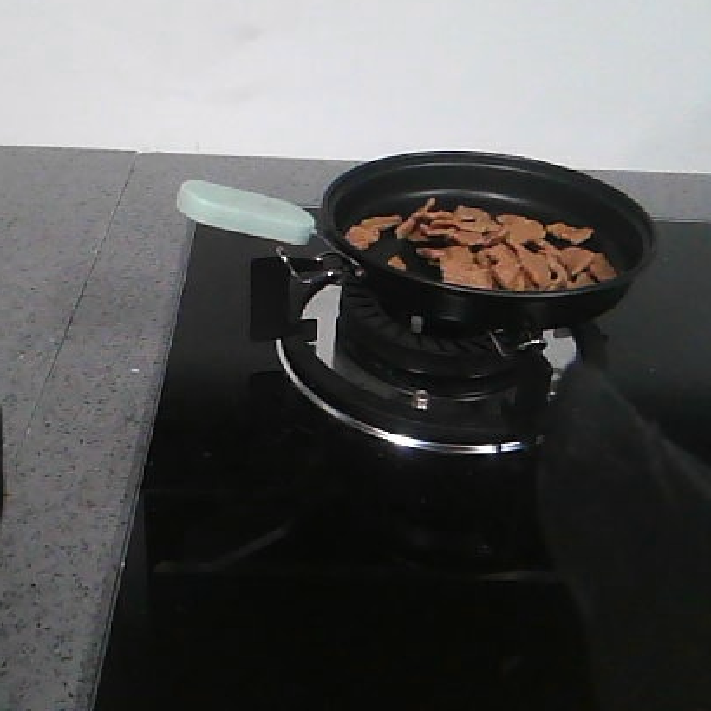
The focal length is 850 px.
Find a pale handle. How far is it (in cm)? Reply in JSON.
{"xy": [219, 207], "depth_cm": 36.2}
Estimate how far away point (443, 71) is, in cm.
67.0
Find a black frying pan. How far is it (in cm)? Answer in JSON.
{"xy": [496, 182], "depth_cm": 49.8}
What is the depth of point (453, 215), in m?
0.442
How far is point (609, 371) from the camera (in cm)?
46.3
